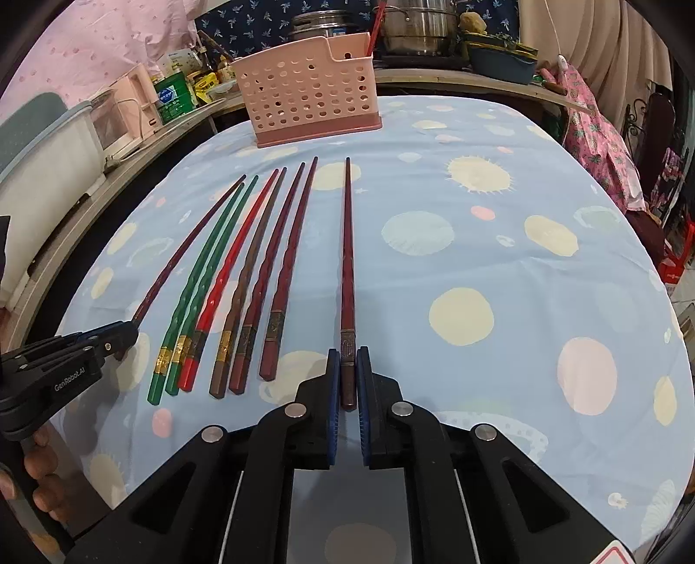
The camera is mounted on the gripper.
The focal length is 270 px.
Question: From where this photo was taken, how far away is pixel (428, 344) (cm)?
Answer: 12.8

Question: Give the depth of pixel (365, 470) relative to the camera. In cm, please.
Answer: 9.7

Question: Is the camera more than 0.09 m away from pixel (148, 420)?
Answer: Yes

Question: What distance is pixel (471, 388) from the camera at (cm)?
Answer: 11.0

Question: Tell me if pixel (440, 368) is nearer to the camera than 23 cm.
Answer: Yes

